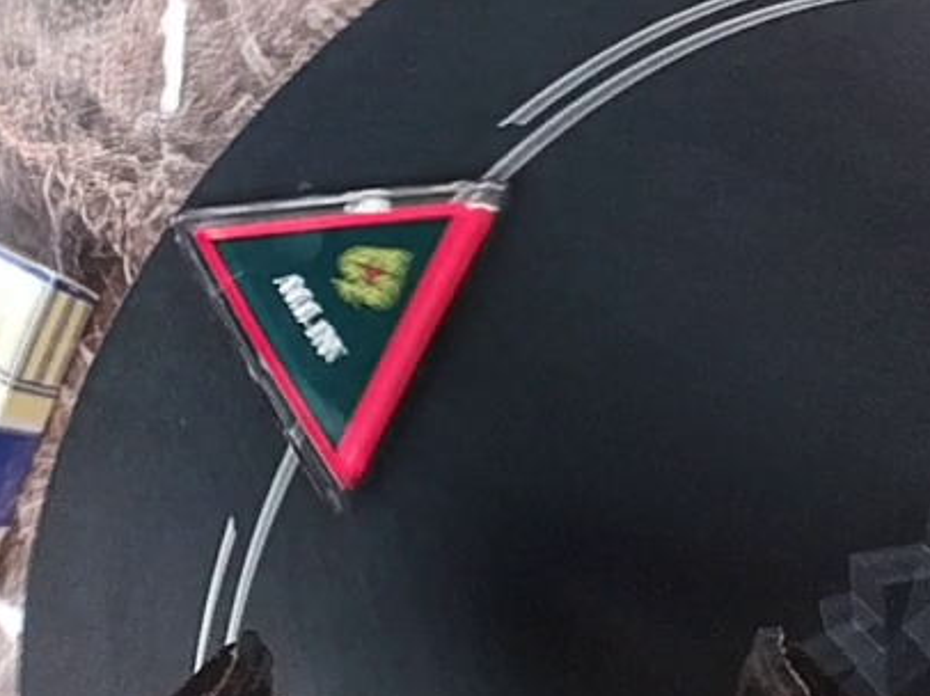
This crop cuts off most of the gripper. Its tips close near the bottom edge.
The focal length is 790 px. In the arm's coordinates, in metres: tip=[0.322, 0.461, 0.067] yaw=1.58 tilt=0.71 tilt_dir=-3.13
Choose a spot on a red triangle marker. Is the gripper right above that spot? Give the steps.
Red triangle marker: pixel (330, 287)
Spot straight below the gripper: (512, 631)
Offset right in the picture ≈ -0.035 m
Offset up in the picture ≈ 0.066 m
Picture right, in the arm's axes = (cos(yaw), sin(yaw)) = (cos(1.58), sin(1.58)) = (-0.009, 1.000)
Picture up, in the arm's axes = (-sin(yaw), cos(yaw)) = (-1.000, -0.009)
Move = offset right * picture right + offset up * picture up = -0.035 * (-0.009, 1.000) + 0.066 * (-1.000, -0.009) = (-0.066, -0.036) m
Goal = tip + move = (0.322, 0.461) + (-0.066, -0.036) = (0.256, 0.425) m
Length of the move = sqrt((-0.066)^2 + (-0.036)^2) = 0.075 m
Lined up (within 0.02 m)? 0.075 >= 0.02, so no
